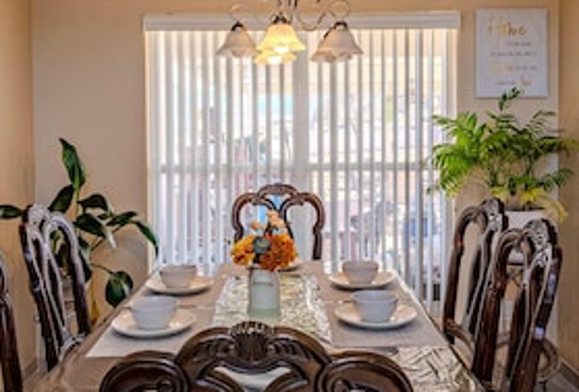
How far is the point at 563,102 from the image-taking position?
14.8 feet

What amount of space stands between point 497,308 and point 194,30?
271 cm

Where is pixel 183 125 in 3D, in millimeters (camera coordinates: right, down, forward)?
(-622, -418, 4647)

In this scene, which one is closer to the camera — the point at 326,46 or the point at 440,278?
the point at 326,46

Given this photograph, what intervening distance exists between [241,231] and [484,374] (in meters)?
1.53

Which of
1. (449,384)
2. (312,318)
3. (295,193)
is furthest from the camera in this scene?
(295,193)

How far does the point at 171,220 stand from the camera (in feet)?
15.3

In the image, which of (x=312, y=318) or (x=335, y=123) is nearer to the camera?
(x=312, y=318)

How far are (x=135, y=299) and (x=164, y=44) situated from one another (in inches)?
90.0

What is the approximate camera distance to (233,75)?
182 inches

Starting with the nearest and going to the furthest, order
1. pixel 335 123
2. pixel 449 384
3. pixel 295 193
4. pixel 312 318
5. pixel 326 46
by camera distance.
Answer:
pixel 449 384, pixel 312 318, pixel 326 46, pixel 295 193, pixel 335 123

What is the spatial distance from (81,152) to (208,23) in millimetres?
1058

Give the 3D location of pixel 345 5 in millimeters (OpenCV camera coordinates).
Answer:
(325, -1103, 4529)

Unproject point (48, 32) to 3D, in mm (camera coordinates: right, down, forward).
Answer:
(-1400, -956, 4591)

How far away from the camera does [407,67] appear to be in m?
4.62

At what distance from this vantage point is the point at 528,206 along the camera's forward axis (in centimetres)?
417

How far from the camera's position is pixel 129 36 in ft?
15.0

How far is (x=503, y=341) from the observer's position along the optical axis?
4474mm

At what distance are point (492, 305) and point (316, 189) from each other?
224 centimetres

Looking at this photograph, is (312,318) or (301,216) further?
(301,216)

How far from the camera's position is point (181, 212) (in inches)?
183

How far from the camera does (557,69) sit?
4554 millimetres

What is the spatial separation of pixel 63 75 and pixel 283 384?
3741mm
